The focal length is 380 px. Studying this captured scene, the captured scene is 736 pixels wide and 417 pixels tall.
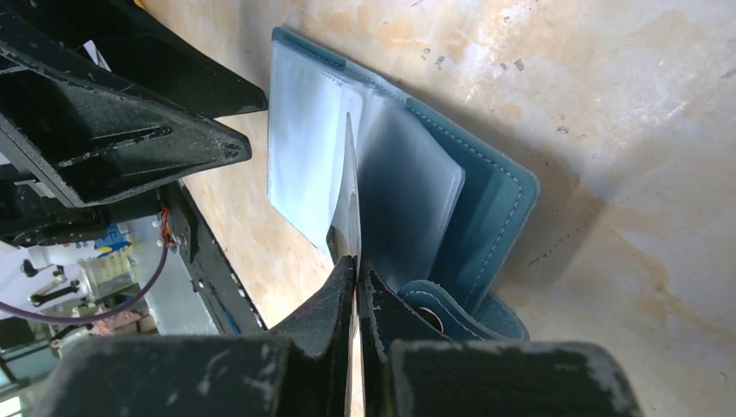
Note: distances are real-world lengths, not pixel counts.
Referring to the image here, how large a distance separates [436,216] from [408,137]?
28 mm

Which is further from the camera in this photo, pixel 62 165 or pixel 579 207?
pixel 62 165

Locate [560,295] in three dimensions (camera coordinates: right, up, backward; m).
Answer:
(0.059, -0.026, -0.114)

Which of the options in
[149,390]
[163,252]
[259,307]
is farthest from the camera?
[163,252]

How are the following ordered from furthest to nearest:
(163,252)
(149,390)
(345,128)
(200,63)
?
(163,252)
(200,63)
(345,128)
(149,390)

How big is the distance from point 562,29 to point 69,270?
333.0 centimetres

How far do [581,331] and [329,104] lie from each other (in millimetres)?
122

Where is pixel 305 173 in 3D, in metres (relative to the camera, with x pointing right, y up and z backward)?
(-0.030, 0.018, -0.184)

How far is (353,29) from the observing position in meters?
0.15

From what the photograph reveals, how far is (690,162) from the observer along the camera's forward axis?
0.273 ft

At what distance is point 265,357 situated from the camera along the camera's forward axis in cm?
3.2

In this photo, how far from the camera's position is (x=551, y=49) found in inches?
3.89

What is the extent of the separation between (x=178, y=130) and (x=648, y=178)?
0.17m

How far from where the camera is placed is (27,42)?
0.14m

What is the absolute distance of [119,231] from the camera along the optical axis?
2.488 feet

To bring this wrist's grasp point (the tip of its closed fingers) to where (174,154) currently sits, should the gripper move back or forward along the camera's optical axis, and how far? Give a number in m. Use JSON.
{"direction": "forward", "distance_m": 0.027}

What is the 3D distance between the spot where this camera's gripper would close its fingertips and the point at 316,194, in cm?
4.8

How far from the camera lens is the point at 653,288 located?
0.312 feet

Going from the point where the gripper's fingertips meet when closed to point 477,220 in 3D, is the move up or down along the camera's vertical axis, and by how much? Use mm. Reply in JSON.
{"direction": "up", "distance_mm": 18}

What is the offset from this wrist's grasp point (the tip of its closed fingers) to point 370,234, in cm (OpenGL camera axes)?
(0.5, 1.1, -0.1)

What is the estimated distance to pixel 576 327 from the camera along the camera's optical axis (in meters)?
0.11

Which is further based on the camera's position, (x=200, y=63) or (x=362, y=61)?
(x=200, y=63)

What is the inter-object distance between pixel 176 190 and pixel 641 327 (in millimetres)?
428

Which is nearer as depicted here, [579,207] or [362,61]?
[579,207]

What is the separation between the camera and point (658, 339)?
3.82 inches

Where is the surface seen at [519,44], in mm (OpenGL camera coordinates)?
(43, 47, -105)

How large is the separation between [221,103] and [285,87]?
0.06m
